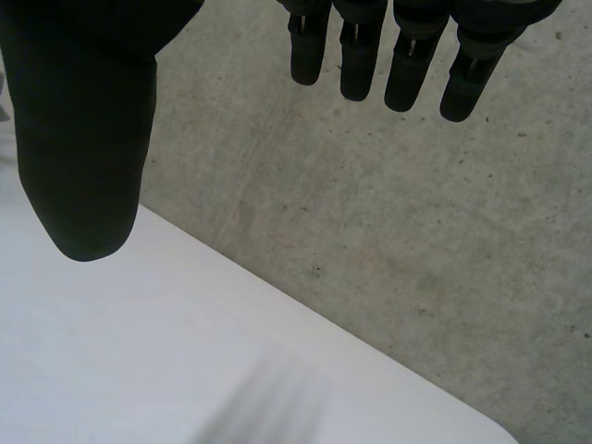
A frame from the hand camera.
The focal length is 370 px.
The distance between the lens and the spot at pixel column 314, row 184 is 69 centimetres.
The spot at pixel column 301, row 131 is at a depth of 69 centimetres.
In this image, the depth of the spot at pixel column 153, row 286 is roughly 53 centimetres.
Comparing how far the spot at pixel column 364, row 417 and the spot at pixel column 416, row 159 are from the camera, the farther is the spot at pixel column 416, row 159.
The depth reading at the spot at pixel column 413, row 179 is 63 centimetres.
